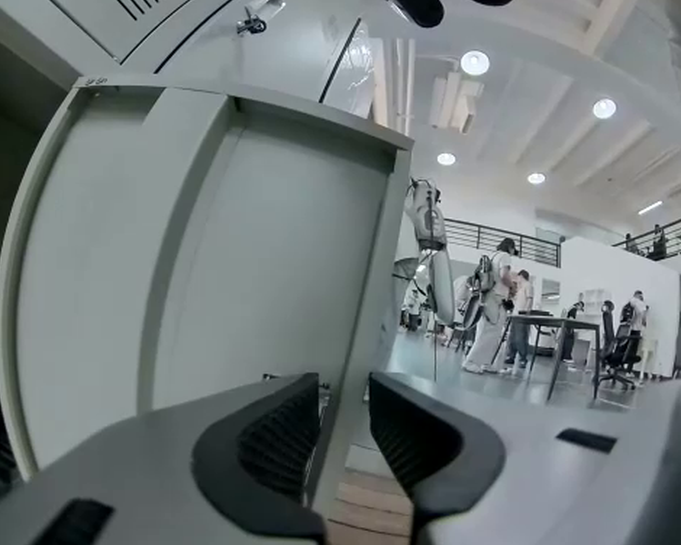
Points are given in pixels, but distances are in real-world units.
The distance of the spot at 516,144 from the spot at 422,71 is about 260.3 centimeters.
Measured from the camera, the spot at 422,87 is 348.1 centimeters away.
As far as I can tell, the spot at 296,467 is 7.9 centimeters from the camera.
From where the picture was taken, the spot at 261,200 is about 12.8 centimeters away.
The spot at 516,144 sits 361.8 centimeters from the camera.
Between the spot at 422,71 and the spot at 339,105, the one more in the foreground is the spot at 339,105.
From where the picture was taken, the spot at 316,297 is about 12.4 centimeters away.
